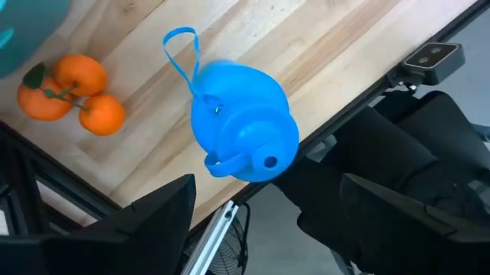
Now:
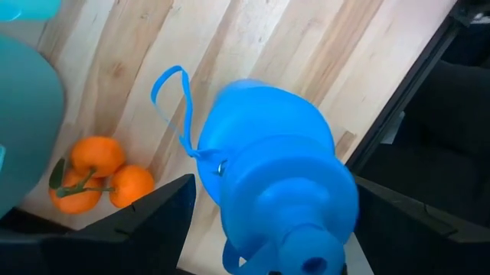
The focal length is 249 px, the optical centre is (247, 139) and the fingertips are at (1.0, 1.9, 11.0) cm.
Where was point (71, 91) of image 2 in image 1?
[76, 6]
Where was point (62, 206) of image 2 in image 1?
[28, 107]
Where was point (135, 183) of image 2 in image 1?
[111, 111]
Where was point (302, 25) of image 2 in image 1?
[291, 38]
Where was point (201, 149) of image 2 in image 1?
[205, 92]
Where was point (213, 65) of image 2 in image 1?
[212, 39]
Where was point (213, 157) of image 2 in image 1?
[210, 101]
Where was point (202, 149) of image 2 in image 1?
[205, 93]
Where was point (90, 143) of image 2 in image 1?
[81, 61]
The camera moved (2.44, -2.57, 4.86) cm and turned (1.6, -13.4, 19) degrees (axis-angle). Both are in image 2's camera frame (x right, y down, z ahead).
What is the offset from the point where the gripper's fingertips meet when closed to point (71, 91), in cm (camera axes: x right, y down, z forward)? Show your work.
In image 1: (76, 6)
Lens distortion: small
Corrected for the turn = (76, 6) rotated by (-1.6, 13.4, -19) degrees = (125, 76)
Disparity in x = 125 - 71 = 54 px
Pixels from centre = 125 - 247 = -122 px
Depth = (focal length × move right - pixels from centre × move ahead) / disparity = (249 × 2.44 - (-122) × 4.86) / 54 = (607.56 - (-592.92)) / 54 = 1200.48 / 54 = 22.2 cm
Right of the camera ≈ -15.9 cm
Down from the camera ≈ -4.4 cm
From the fingertips = (right, down, depth) - fingertips = (-15.9, -4.4, 22.2) - (1.0, 1.9, 11.0) = (-16.9, -6.3, 11.2) cm
If I closed now, would that point be between the fingertips? no
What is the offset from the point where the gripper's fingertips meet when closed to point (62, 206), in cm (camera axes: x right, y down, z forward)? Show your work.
In image 1: (28, 107)
Lens distortion: small
Corrected for the turn = (28, 107) rotated by (-1.6, 13.4, -19) degrees = (116, 172)
Disparity in x = 116 - 62 = 54 px
Pixels from centre = 116 - 247 = -131 px
Depth = (focal length × move right - pixels from centre × move ahead) / disparity = (249 × 2.44 - (-131) × 4.86) / 54 = (607.56 - (-636.66)) / 54 = 1244.22 / 54 = 23.0 cm
Right of the camera ≈ -17.3 cm
Down from the camera ≈ 6.3 cm
From the fingertips = (right, down, depth) - fingertips = (-17.3, 6.3, 23.0) - (1.0, 1.9, 11.0) = (-18.3, 4.4, 12.0) cm
If I closed now, would that point be between the fingertips? no
